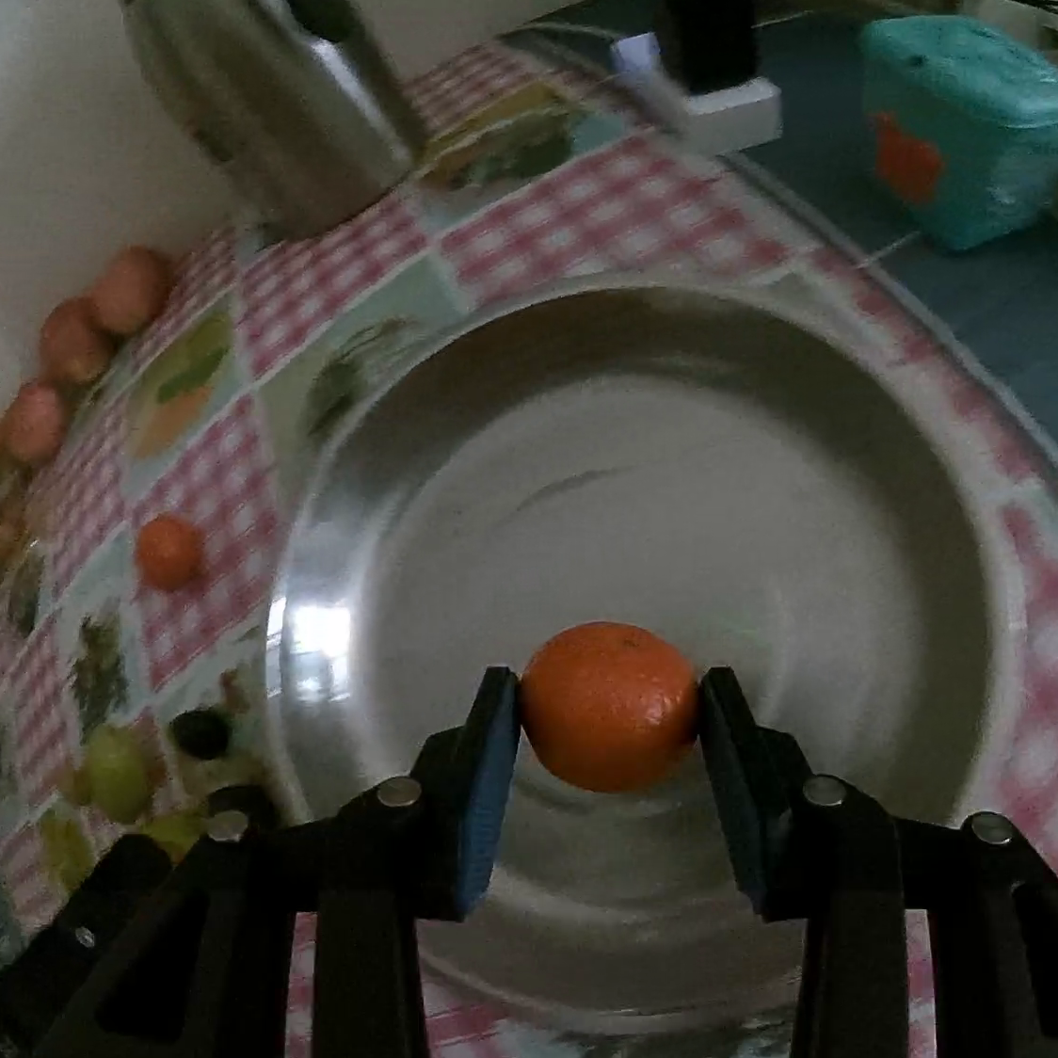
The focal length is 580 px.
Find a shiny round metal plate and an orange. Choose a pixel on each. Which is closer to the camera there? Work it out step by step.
Shiny round metal plate: pixel (692, 464), depth ~ 18.9 cm
Orange: pixel (608, 694), depth ~ 10.9 cm
Depths: 10.9 < 18.9
Closer to the camera: orange
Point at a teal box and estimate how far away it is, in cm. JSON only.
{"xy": [969, 116], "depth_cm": 12.7}
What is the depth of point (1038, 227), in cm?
18.6
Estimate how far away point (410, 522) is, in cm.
20.6
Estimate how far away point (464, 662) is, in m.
0.189
